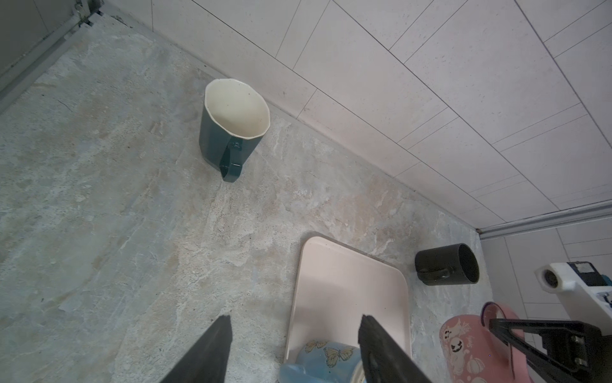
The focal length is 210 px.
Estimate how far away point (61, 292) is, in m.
0.223
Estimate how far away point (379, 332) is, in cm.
7.9
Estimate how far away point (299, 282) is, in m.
0.349
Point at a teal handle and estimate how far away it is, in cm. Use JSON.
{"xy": [290, 370], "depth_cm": 25.7}
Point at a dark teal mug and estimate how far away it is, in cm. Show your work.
Pixel: (230, 102)
Edges: (205, 159), (250, 86)
Span in the image = √((250 − 205)² + (159 − 86)²) = 86 px
Real span ≈ 11.6 cm
Distance from the camera = focal length × real span ÷ span in the image = 210 × 11.6 ÷ 86 = 28.3 cm
